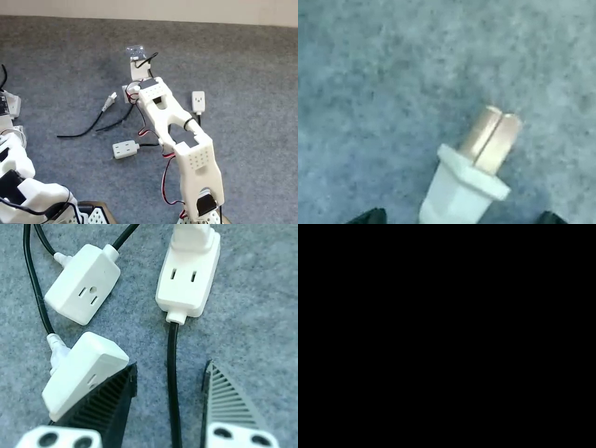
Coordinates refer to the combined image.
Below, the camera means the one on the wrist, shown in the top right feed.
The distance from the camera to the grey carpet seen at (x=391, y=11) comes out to 13.8 cm.
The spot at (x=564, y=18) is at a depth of 13.5 cm.
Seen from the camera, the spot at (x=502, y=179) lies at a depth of 13.1 cm.
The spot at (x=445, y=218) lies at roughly 11.8 cm from the camera.
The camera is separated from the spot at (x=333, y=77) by 13.7 cm.
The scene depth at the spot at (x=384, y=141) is 13.4 cm.
